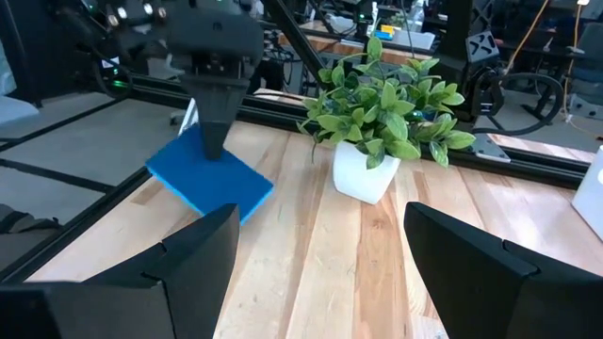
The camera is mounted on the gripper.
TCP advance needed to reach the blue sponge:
6.1 inches
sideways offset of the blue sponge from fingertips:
Left: 3.5 inches
